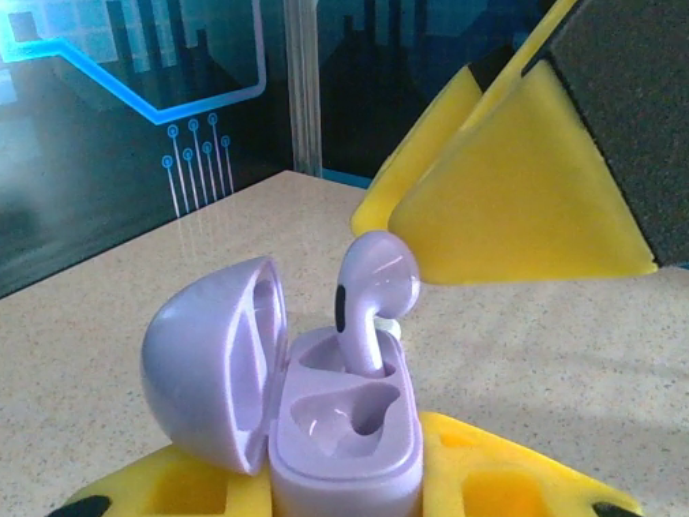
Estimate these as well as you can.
(1) Next, the distance between the glossy lavender earbud located at 377,296 and the surface at 164,51. I need it in inches.
Solution: 27.9
(2) what depth is the charging case located at 343,480 at
I need it in inches.
Solution: 2.4
(3) Quick one: depth of the glossy lavender earbud located at 377,296 (inches)?
Solution: 3.4
(4) distance camera the surface at 550,501
I need it in inches.
Solution: 2.4
(5) which is deeper the surface at 682,100 or the surface at 198,74
Solution: surface at 198,74
(6) how far between the surface at 682,100 and the charging case located at 343,480
I need it in inches.
Solution: 2.8
(7) I'm wondering how far the surface at 550,501 is from the surface at 198,74. I need it in inches.
Solution: 30.5
